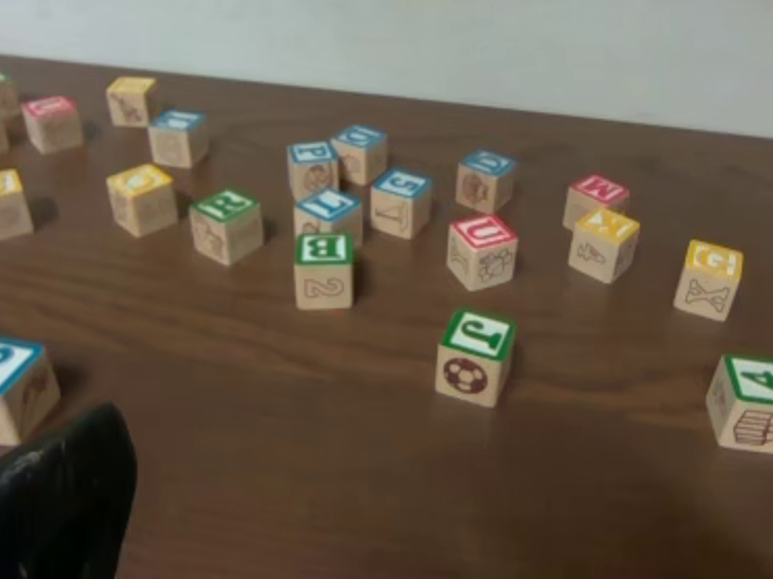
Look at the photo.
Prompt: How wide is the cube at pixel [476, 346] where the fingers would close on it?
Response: 3.3 centimetres.

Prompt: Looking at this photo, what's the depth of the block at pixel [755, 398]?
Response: 29.4 centimetres.

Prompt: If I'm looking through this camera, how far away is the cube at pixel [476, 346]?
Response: 31.1 centimetres.

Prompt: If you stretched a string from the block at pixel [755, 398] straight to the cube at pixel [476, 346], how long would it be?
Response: 12.4 centimetres.

